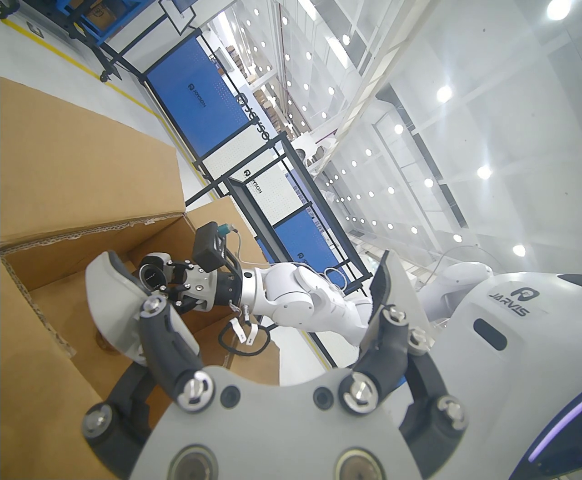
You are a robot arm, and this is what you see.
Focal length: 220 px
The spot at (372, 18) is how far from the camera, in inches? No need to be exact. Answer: 148 inches.
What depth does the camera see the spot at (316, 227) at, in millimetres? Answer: 3104 millimetres.
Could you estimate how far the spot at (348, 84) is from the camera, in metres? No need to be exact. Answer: 5.23 metres.
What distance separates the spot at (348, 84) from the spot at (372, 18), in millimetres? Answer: 1504 millimetres.
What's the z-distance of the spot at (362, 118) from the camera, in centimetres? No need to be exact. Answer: 605 centimetres.
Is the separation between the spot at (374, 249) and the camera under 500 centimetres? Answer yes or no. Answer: No.
